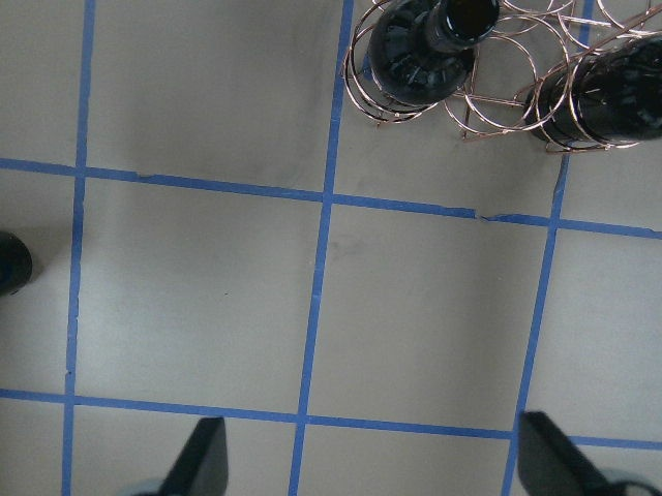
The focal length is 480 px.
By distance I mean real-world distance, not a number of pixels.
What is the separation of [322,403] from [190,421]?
141mm

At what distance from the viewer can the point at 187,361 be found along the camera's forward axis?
499 mm

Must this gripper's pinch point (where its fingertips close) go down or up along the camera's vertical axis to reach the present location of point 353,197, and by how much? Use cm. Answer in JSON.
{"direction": "up", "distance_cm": 10.8}

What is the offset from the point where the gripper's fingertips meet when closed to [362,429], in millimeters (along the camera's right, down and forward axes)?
(17, 140, 359)

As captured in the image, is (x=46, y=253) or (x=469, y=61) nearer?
(x=469, y=61)

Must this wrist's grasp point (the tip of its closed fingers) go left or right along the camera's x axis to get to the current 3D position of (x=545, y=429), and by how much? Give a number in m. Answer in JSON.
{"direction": "right", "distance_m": 0.046}

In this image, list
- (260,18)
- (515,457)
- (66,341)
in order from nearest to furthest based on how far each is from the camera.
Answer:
1. (260,18)
2. (66,341)
3. (515,457)

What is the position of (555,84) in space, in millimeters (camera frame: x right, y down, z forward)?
(188, -138, 409)

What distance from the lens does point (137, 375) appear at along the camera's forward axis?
499 millimetres

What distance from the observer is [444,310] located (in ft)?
1.653

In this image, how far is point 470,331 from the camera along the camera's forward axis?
508mm

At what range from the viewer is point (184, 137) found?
0.468 metres

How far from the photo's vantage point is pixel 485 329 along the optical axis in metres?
0.509

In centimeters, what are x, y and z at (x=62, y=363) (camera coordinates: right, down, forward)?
(-28.4, 12.3, 49.3)

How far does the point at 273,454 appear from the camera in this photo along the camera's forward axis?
51.8cm

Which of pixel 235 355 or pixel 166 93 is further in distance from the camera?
pixel 235 355

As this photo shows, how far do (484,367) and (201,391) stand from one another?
0.303 metres

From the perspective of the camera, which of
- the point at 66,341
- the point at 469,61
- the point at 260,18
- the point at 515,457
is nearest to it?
the point at 469,61

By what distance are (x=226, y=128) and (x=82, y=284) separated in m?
0.215

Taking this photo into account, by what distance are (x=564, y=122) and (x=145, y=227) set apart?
0.400 metres

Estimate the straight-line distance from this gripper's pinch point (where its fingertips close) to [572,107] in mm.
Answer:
321

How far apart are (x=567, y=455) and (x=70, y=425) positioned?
53.1 centimetres

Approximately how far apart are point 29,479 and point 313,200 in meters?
0.429

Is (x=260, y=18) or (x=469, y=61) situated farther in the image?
(x=260, y=18)

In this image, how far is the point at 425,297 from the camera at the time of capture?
19.72 inches

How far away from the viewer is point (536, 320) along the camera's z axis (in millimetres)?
510

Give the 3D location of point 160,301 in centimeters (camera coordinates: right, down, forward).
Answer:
(-18.0, 5.8, 48.9)
